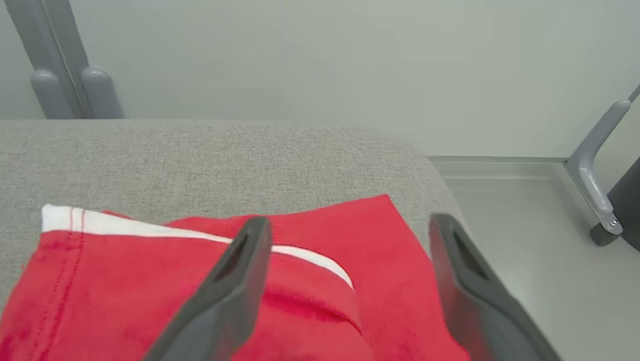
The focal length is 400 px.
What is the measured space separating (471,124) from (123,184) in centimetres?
68.9

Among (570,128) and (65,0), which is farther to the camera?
(570,128)

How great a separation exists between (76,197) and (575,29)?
0.79 metres

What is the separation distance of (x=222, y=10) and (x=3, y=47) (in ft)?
0.98

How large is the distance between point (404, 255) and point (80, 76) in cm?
56.6

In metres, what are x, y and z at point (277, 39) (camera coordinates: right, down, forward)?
(-0.062, -0.211, 0.616)

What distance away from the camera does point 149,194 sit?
29.9 centimetres

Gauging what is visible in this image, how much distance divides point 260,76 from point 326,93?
11.6cm

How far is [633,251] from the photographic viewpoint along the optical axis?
32.37 inches

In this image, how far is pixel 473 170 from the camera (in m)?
0.92

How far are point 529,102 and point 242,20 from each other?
57.1 cm

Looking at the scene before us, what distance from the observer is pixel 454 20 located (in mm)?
641

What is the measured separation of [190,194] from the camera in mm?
305

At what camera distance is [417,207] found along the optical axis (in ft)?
1.10

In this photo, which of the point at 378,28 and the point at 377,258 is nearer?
the point at 377,258

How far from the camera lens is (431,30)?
647 millimetres

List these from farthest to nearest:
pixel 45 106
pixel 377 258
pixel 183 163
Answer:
pixel 45 106
pixel 183 163
pixel 377 258

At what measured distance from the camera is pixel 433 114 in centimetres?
77.3

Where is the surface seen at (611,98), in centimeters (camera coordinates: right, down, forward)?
(60.8, -17.0, 81.0)

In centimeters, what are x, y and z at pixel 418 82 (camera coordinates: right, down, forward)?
(17.7, -17.3, 71.6)

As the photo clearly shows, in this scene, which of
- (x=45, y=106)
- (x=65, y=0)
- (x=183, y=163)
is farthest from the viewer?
(x=45, y=106)

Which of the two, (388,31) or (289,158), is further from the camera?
(388,31)

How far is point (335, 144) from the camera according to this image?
1.287ft
